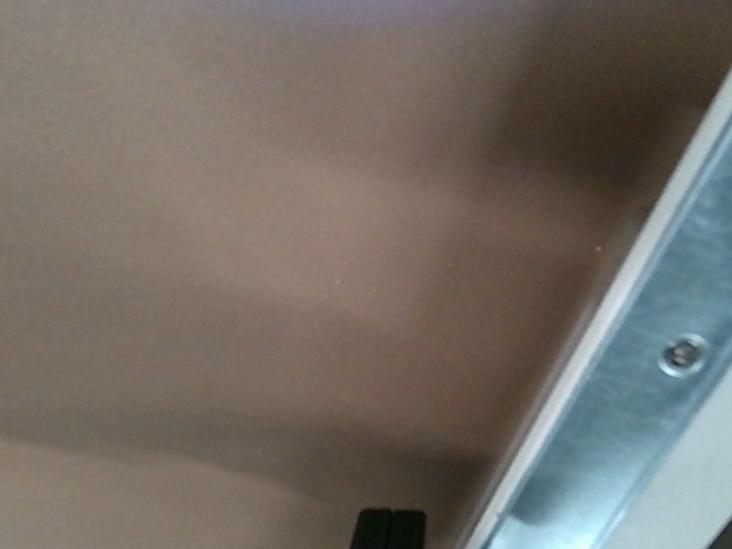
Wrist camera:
Along the viewing direction, how far away is the spot at pixel [302, 244]? Reply in plain English.
Looking through the camera, the spot at pixel [302, 244] is about 0.148 m away.
From this vantage point, how far off is the spot at pixel [58, 360]? Reply in plain English.
The depth of the spot at pixel [58, 360] is 0.170 m.
distance camera the spot at pixel [235, 250]
Reply in plain English.
Seen from the camera, the spot at pixel [235, 250] lies at a depth of 0.150 m.
Measure the spot at pixel [235, 250] to the spot at pixel [302, 244], straight line. Reply in plain English.
The 3D distance between the spot at pixel [235, 250] and the spot at pixel [302, 244] comes to 0.014 m.
Check whether the spot at pixel [541, 275] lies at a greater depth than the spot at pixel [667, 284].
Yes.
